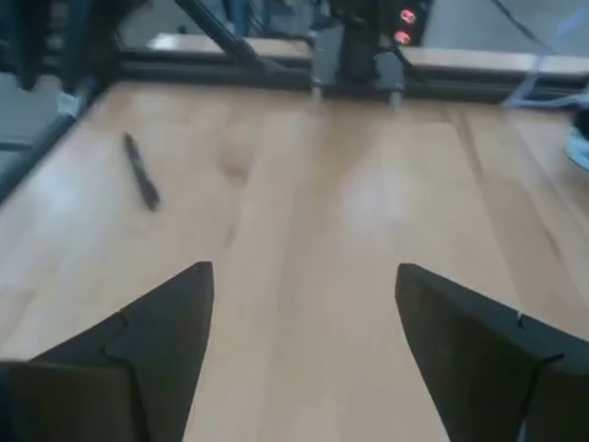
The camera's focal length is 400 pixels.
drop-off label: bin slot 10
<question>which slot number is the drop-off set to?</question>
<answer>Slot 10</answer>
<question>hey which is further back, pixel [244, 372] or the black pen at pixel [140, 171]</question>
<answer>Of the pair pixel [244, 372] and the black pen at pixel [140, 171], the one farther out is the black pen at pixel [140, 171].</answer>
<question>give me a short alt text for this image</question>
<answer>Blurry wrist-camera view of a nearly empty wooden tabletop with a dark frame along its far edge.</answer>
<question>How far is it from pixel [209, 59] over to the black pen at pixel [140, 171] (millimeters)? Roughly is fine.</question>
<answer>The straight-line distance between pixel [209, 59] and the black pen at pixel [140, 171] is 258 millimetres.</answer>
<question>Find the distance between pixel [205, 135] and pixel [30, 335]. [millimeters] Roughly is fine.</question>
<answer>The Euclidean distance from pixel [205, 135] to pixel [30, 335] measures 285 millimetres.</answer>
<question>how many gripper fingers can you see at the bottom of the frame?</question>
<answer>There are two gripper fingers.</answer>
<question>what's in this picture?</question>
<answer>A light wooden work surface seen between two dark gripper fingers, with a thin black pen-like object on the left, dark bars and small red lights at the back, and a pale cable on the right.</answer>
